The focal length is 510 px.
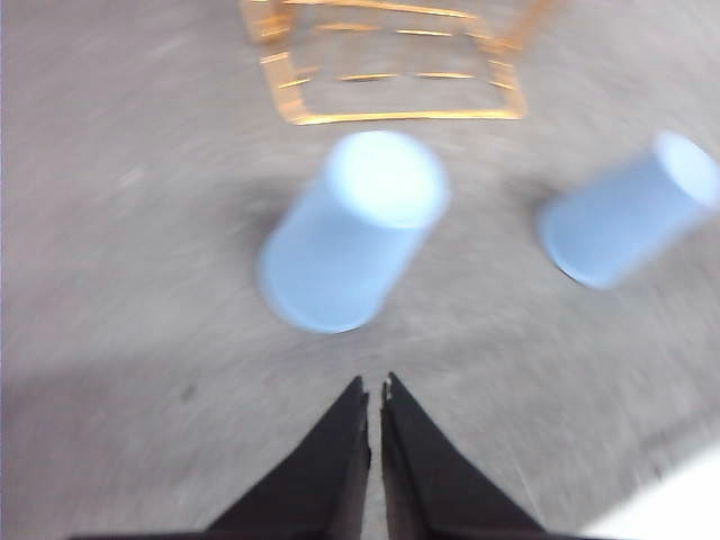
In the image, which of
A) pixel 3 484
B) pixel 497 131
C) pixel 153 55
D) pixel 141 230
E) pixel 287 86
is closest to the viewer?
pixel 3 484

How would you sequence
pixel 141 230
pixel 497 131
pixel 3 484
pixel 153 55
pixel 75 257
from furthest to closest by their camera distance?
pixel 497 131
pixel 153 55
pixel 141 230
pixel 75 257
pixel 3 484

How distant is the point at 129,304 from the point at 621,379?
1.126ft

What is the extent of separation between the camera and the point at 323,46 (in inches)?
16.96

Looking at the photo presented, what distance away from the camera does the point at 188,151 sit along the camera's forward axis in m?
0.341

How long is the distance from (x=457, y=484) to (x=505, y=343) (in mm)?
297

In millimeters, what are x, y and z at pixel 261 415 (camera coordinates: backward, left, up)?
(-284, 63, -81)

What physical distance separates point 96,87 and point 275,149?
0.393ft

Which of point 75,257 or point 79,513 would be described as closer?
point 79,513

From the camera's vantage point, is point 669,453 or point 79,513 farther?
point 669,453

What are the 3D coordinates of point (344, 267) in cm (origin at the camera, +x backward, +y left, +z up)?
(-26.1, 1.5, 0.1)

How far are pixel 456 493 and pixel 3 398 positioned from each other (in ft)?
0.835

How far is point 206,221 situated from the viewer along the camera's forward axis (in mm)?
324

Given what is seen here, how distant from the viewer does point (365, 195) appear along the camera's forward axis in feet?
0.764

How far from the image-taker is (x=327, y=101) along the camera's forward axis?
40.6cm

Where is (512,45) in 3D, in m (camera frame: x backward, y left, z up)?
(-0.533, -0.143, 0.232)

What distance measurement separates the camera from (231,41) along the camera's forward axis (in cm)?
39.7

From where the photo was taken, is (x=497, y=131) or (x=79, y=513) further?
(x=497, y=131)

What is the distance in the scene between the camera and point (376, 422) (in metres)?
0.114

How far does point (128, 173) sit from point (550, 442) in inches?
12.65

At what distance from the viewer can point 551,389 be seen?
1.182ft

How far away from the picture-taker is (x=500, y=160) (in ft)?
1.476

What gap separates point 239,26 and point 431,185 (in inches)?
10.05
